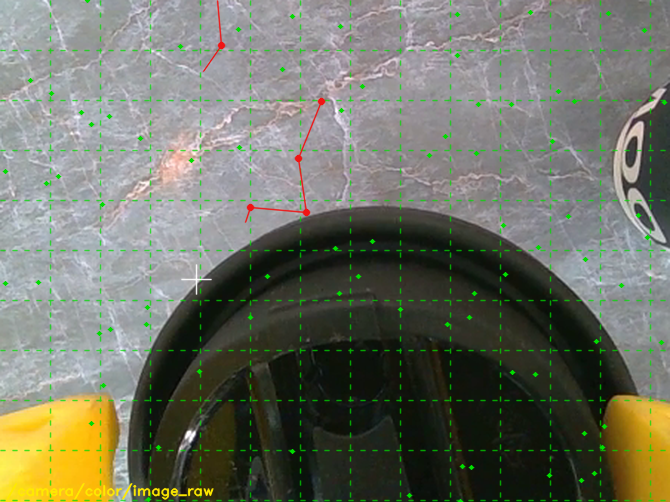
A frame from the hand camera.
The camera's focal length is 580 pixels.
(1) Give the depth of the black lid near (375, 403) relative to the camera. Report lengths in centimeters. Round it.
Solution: Approximately 9 cm.
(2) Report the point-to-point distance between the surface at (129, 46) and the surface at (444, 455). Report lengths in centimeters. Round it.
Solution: Approximately 19 cm.
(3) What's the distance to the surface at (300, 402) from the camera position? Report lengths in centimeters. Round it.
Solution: Approximately 9 cm.
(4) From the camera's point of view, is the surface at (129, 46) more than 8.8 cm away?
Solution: Yes.
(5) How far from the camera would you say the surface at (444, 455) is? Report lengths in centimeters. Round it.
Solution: Approximately 9 cm.
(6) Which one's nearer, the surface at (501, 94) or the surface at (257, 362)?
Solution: The surface at (257, 362).
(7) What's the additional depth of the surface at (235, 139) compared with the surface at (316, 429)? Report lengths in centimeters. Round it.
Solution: Approximately 12 cm.
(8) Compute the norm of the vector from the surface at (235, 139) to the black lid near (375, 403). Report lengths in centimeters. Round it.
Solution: Approximately 14 cm.
